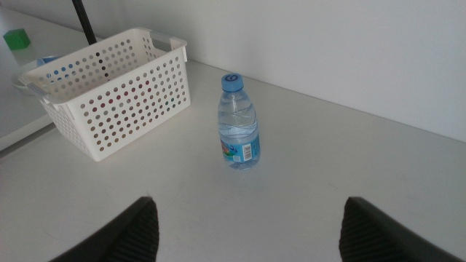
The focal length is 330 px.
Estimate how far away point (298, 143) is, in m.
0.610
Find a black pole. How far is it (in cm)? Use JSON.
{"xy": [84, 22], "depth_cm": 76.9}
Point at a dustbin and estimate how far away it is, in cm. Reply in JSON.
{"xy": [110, 90], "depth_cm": 54.5}
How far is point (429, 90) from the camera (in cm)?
53.7
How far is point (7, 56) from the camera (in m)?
1.024
